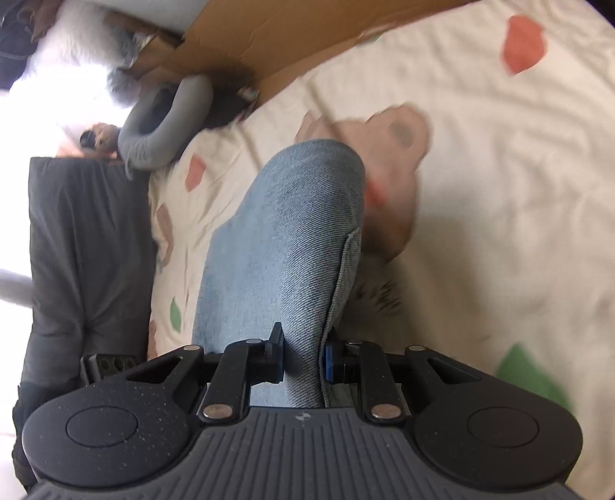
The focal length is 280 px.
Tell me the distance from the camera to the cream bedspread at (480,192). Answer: Its depth is about 17.5 centimetres.
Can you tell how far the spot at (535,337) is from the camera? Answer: Estimated at 12.8 centimetres.
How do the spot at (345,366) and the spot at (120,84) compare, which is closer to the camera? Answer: The spot at (345,366) is closer to the camera.
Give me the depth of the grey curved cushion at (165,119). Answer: It's 52.5 centimetres away.
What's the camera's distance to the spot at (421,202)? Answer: It's roughly 21.2 centimetres from the lens.
